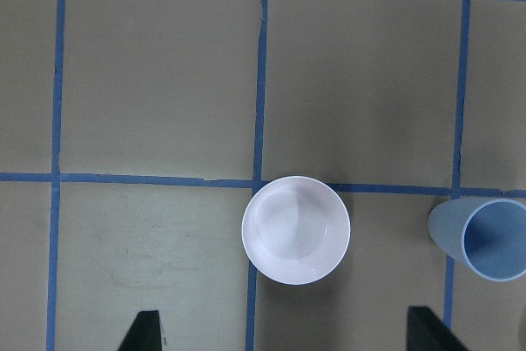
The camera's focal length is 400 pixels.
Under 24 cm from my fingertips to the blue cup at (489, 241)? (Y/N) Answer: N.
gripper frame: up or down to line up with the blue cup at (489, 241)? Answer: Down.
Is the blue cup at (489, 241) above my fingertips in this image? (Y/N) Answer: Y.
